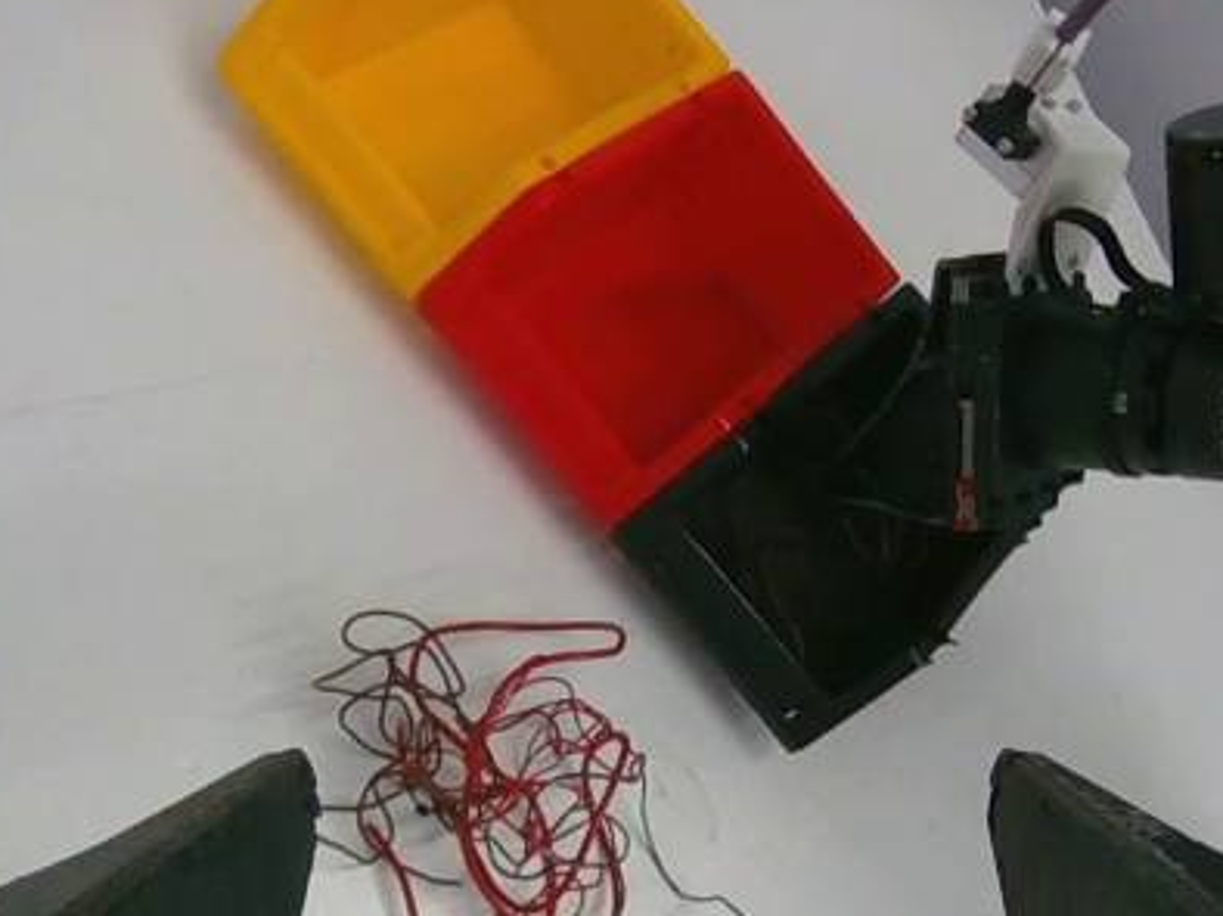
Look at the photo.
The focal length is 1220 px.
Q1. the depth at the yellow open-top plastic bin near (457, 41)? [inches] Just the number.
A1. 22.2

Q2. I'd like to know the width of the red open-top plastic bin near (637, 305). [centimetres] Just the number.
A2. 12.0

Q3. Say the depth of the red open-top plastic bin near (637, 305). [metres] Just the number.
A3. 0.568

